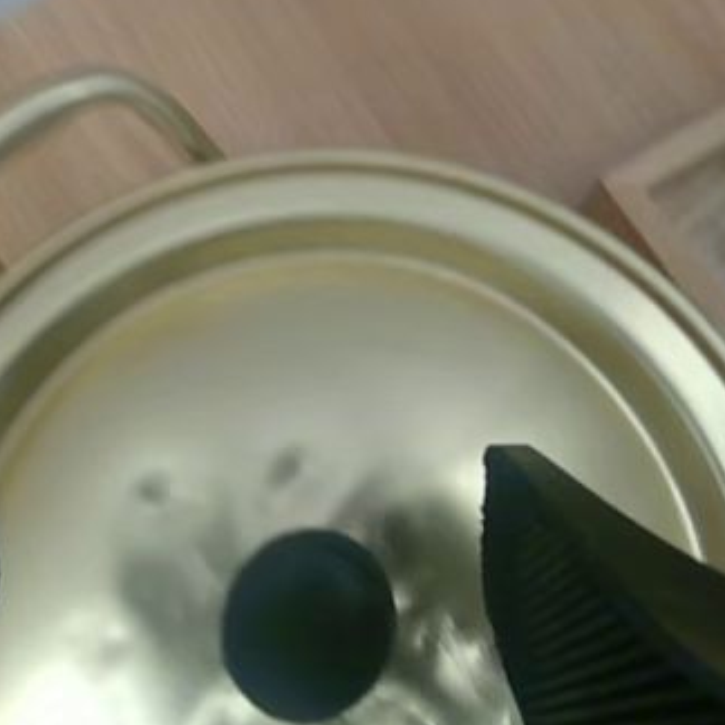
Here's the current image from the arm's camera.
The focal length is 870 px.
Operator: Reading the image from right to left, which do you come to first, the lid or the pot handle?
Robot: the lid
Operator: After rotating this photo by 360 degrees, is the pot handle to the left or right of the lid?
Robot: left
